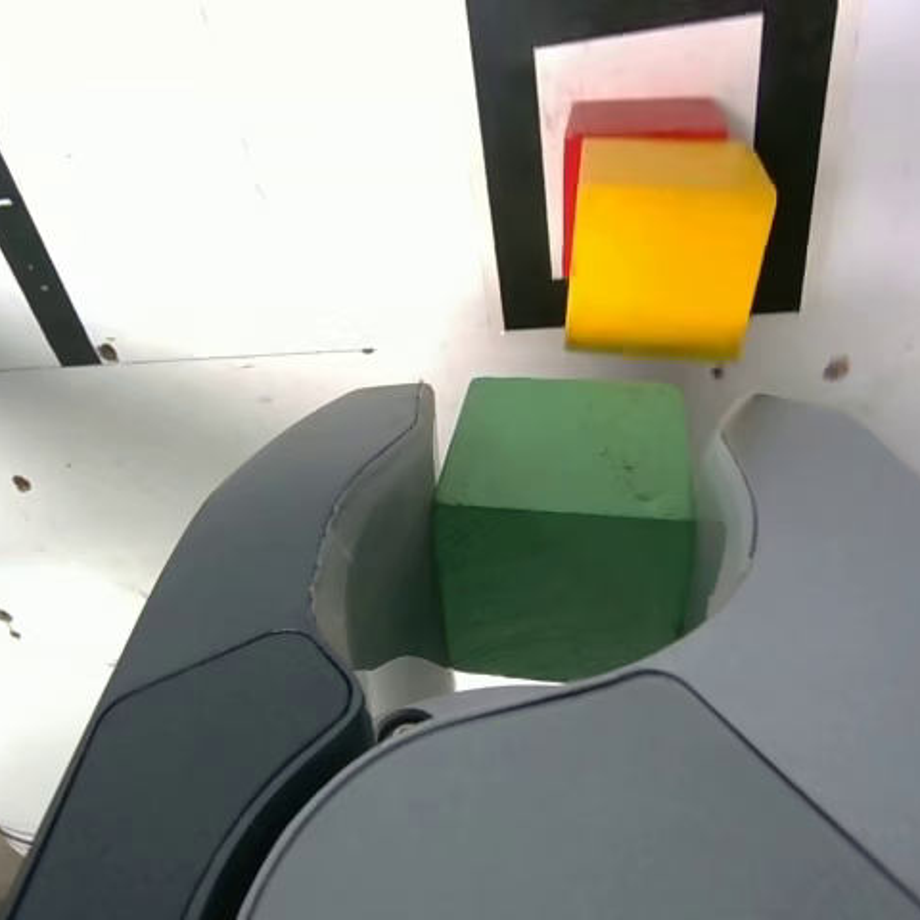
### The red cube located at 662,119 is how far from the camera?
approximately 19.4 cm

### the yellow cube located at 675,215 how wide
approximately 3.8 cm

